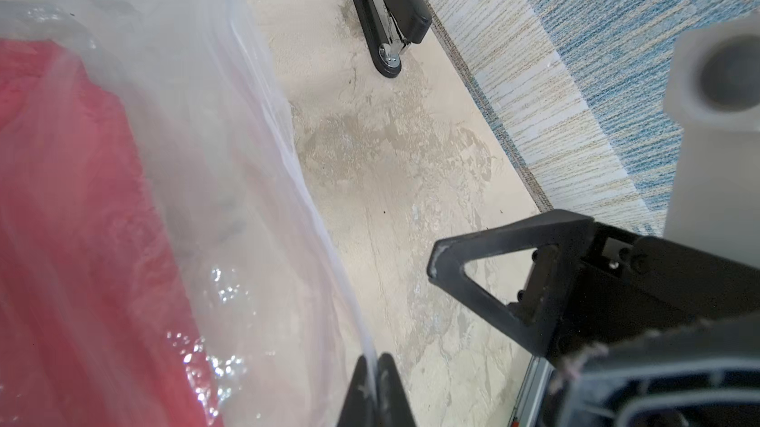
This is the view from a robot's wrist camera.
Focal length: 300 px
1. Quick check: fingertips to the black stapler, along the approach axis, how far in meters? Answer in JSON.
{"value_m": 0.318}
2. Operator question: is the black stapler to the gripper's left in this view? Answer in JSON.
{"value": false}
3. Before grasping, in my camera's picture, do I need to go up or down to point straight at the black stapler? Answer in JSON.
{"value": "up"}
